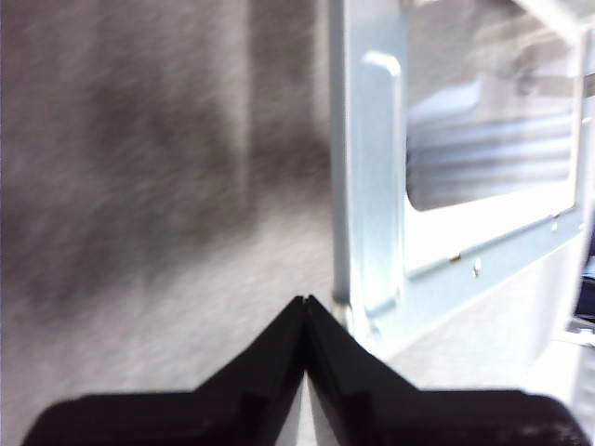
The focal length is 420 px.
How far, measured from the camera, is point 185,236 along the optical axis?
138 mm

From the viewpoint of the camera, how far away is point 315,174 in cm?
18.2

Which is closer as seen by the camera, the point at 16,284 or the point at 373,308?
the point at 16,284

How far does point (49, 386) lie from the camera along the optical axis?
0.114m

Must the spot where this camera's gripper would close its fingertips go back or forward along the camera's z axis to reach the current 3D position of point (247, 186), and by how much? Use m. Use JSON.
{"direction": "forward", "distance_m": 0.022}

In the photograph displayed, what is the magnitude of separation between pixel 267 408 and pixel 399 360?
221 mm

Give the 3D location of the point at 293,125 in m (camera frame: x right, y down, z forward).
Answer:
(-0.004, -0.039, 0.167)

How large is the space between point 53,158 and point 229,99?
58mm

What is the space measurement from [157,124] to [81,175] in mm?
26

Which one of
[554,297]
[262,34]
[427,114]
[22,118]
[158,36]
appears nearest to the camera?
[22,118]

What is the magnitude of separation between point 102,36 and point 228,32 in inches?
1.63

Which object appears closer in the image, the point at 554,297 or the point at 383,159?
the point at 383,159

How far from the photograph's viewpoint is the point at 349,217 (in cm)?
11.6

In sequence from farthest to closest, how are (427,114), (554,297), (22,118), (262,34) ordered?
(554,297) > (427,114) > (262,34) > (22,118)

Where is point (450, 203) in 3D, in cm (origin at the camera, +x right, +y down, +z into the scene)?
(7.9, -1.1, 23.0)

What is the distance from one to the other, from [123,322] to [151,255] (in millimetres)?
22

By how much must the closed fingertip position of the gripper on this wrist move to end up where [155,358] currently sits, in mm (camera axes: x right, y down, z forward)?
(-48, 17, 4)

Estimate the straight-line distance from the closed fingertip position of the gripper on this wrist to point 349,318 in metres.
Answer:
0.019

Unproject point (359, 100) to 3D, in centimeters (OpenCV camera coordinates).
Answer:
(1.5, -3.3, 11.5)

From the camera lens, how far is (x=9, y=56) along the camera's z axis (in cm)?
9.6

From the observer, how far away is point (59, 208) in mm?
109

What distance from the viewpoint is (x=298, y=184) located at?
0.572ft

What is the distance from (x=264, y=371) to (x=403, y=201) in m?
0.073

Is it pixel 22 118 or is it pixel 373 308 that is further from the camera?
pixel 373 308

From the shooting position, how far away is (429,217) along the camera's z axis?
157mm

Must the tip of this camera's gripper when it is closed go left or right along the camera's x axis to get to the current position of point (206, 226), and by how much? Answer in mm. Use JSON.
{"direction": "left", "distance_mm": 33}

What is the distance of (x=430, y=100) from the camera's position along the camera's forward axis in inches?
8.58
